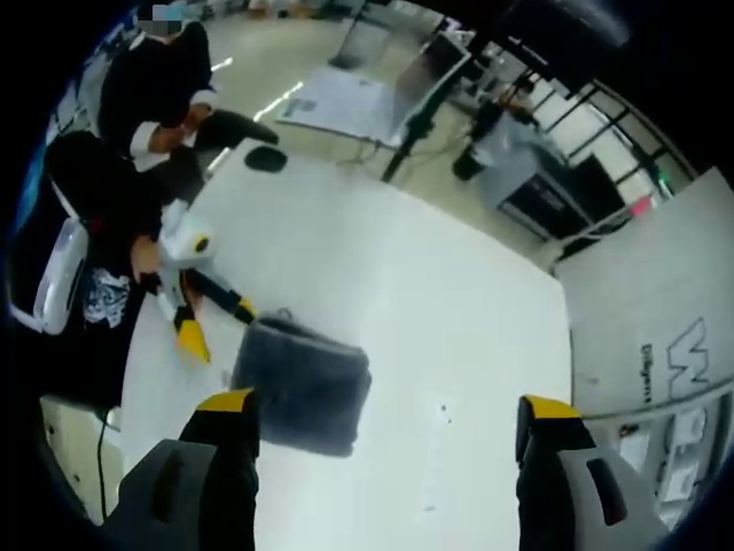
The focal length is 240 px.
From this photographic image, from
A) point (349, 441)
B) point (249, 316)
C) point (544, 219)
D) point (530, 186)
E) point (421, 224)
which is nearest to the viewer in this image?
point (349, 441)

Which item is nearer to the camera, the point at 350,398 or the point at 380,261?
the point at 350,398

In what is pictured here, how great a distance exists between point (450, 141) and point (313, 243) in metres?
2.628

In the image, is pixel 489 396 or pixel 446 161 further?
pixel 446 161

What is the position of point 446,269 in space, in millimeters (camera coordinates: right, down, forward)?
(146, -40, 540)

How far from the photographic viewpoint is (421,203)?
0.585 metres

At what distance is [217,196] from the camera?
0.377 meters

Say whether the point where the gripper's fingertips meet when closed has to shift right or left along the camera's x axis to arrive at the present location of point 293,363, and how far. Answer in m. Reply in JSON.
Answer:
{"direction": "left", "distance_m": 0.127}

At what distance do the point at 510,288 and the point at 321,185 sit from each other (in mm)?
561

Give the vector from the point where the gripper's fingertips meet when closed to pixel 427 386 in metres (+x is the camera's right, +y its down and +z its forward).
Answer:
(0.072, 0.130, 0.294)

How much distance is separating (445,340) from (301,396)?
306 millimetres

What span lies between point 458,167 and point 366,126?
6.464 ft

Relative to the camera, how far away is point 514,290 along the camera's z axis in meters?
0.626

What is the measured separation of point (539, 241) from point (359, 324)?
267.1 centimetres

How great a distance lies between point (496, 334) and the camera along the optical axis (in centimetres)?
53.8

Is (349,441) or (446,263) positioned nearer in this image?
(349,441)

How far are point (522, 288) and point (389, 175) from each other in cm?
53.3

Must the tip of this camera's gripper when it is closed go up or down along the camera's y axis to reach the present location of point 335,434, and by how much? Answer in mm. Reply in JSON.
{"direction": "down", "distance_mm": 137}

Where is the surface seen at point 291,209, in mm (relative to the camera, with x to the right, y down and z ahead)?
(-177, -151, 435)

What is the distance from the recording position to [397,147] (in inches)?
17.25

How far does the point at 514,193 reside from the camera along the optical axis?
1.776 m

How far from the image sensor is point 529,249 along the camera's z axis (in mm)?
2173

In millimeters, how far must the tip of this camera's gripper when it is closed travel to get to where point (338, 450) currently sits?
231

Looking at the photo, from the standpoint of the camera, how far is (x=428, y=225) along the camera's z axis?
56.5 cm

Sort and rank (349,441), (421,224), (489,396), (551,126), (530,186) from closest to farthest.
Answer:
(349,441) → (489,396) → (421,224) → (530,186) → (551,126)

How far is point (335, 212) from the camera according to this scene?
47.2 cm

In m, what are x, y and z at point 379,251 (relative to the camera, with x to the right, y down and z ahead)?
(-0.007, -0.069, 0.481)
